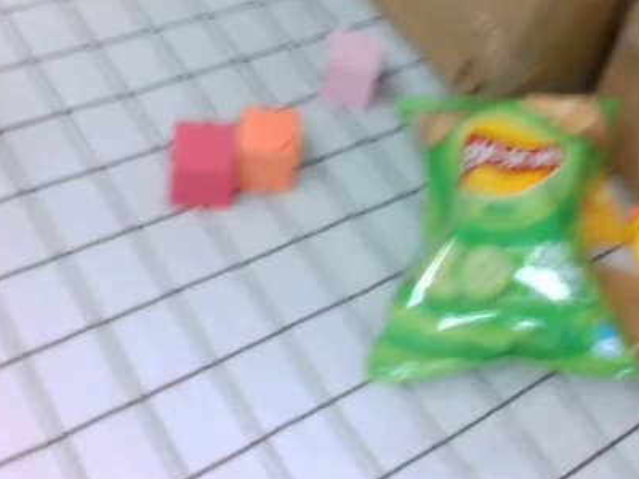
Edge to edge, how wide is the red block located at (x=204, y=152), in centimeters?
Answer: 3.5 centimeters.
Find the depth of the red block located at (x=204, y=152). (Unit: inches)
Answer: 21.5 inches.
